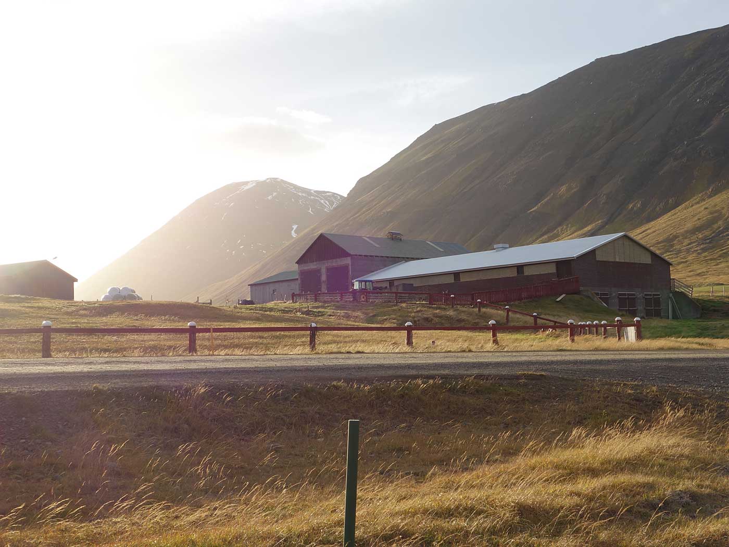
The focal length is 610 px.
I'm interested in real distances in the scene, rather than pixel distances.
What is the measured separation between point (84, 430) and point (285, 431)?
318 cm

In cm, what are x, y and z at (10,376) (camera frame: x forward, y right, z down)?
(1179, -687, 200)

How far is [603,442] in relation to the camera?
1059 centimetres

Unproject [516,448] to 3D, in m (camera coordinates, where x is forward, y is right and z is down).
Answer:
(10.53, 2.63, 3.03)

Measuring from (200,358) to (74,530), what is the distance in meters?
11.3

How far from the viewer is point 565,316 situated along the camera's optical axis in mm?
43562

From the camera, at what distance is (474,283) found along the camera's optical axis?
58.7 m

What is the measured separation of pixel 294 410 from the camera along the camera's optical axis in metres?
11.2

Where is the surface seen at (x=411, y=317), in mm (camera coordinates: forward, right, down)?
(42594, 3264, 3082)

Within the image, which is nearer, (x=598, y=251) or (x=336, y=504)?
(x=336, y=504)

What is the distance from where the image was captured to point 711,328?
42594 mm

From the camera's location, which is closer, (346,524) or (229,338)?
(346,524)

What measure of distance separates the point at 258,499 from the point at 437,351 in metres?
14.7

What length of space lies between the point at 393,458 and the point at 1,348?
2183cm

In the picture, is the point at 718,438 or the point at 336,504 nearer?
the point at 336,504

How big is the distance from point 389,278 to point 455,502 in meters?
59.2

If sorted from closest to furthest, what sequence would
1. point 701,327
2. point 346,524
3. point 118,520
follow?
point 346,524 < point 118,520 < point 701,327

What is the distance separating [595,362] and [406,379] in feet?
25.3

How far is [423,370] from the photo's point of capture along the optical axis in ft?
48.4

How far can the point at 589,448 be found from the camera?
1009 centimetres

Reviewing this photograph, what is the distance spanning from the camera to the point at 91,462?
28.0 ft

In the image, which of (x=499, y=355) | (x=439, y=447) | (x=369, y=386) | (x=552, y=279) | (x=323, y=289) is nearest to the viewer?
(x=439, y=447)

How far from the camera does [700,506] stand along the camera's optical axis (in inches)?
303
